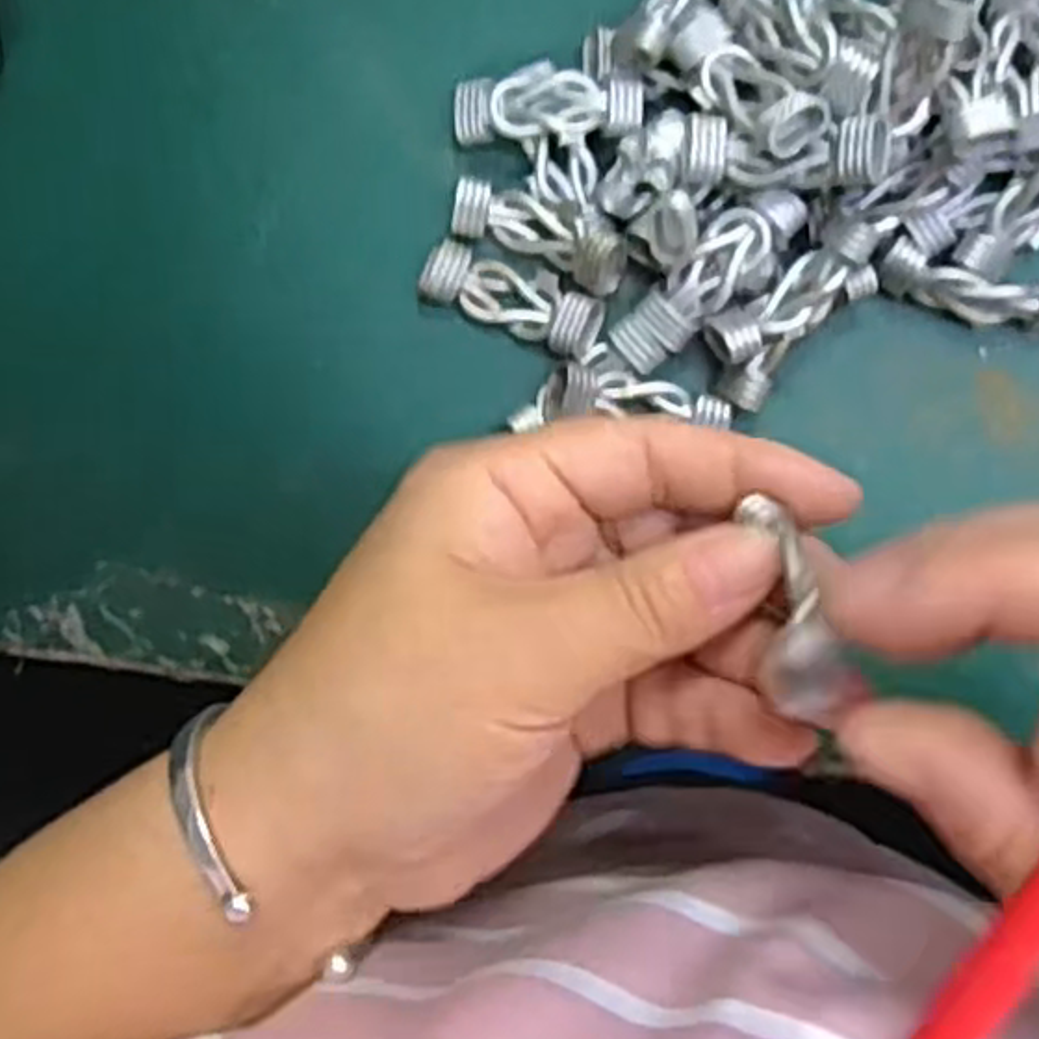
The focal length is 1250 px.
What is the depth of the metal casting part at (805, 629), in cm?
22.4
